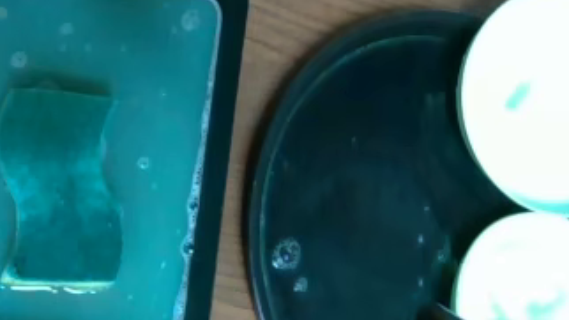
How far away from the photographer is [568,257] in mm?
512

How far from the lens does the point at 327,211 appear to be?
431 mm

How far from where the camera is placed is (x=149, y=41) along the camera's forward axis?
388mm

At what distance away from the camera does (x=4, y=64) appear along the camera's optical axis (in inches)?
13.46

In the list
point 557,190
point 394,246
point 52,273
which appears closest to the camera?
point 52,273

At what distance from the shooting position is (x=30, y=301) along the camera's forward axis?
329 mm

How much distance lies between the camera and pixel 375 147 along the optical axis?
0.458 metres

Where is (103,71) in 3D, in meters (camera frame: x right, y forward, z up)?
(-0.122, 0.371, 0.059)

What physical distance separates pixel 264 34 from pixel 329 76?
0.060 m

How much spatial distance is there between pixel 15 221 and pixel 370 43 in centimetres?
29.7

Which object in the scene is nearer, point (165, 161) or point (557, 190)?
point (165, 161)

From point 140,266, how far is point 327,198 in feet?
0.481

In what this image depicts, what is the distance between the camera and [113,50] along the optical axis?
0.376 m

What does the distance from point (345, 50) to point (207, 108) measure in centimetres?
12.3

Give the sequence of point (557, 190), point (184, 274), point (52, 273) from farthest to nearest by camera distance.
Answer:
point (557, 190), point (184, 274), point (52, 273)

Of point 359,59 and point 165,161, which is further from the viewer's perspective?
point 359,59

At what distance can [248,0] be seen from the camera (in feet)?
1.323

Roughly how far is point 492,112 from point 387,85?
0.306 ft

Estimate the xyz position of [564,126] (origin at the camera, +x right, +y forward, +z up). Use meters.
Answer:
(0.233, 0.534, 0.030)

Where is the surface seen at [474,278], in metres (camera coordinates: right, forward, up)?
(0.140, 0.470, -0.089)

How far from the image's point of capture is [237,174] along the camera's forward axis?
40.7 centimetres

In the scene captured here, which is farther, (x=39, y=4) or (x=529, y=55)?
(x=529, y=55)

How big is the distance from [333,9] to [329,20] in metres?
0.010
